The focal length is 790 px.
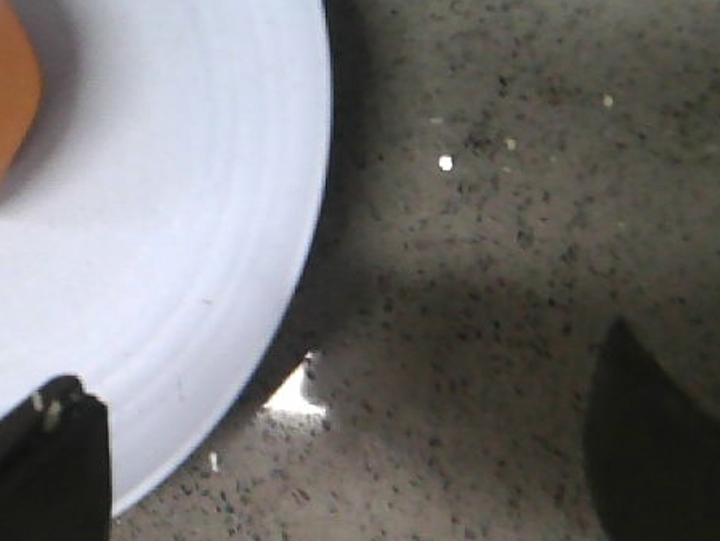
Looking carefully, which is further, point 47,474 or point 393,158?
point 393,158

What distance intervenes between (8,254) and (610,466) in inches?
6.99

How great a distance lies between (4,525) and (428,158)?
14.2 centimetres

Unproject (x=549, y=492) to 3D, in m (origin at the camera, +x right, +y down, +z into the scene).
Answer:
(0.046, 0.053, 0.199)

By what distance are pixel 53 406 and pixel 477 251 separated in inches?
4.90

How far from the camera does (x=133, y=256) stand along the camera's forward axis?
21.6 centimetres

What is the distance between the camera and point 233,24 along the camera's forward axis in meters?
0.204

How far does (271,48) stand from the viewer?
0.194 m

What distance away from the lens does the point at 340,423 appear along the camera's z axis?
8.19 inches

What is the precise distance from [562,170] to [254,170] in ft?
0.254

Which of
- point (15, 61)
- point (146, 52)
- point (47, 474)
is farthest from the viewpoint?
point (146, 52)

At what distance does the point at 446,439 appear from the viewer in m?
0.204

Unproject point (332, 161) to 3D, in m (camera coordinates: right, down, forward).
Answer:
(-0.007, -0.029, 0.209)

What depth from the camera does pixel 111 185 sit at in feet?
0.712

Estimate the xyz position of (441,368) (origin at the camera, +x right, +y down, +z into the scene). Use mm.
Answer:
(21, 25, 204)

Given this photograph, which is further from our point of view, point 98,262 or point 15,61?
point 98,262

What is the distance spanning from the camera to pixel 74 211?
0.219 metres

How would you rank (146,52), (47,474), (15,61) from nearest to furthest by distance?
(47,474) < (15,61) < (146,52)

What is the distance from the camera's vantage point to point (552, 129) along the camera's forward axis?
19.9 cm

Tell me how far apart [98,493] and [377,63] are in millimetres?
134

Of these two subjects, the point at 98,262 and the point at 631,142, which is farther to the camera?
the point at 98,262

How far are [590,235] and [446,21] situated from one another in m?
0.066

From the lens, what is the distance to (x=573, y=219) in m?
0.198
